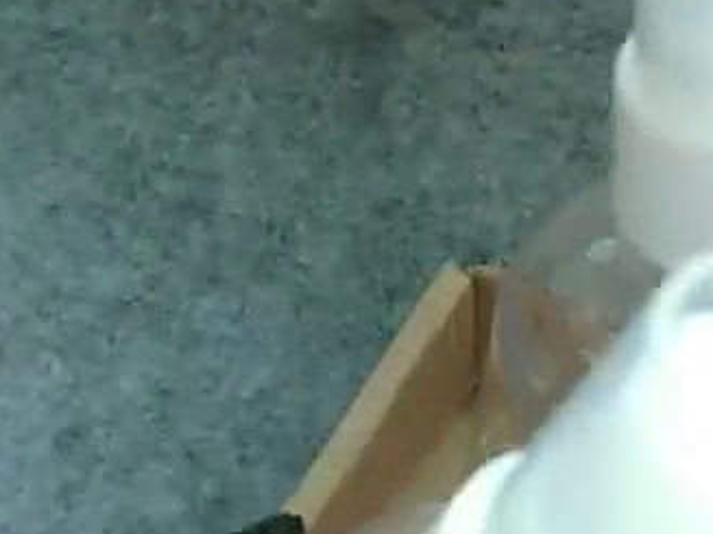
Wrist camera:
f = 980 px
more distant: the spot at (7, 11) or the spot at (79, 439): spot at (7, 11)
closest between the spot at (293, 247) and the spot at (602, 314): spot at (602, 314)
the spot at (306, 68) depth value (centimeters): 24.2
the spot at (463, 92) z-depth (centimeters): 23.7
distance from the spot at (306, 68) to the spot at (463, 92) (centimeters): 3.8
the spot at (306, 18) depth (from camera) (centimeters): 25.0
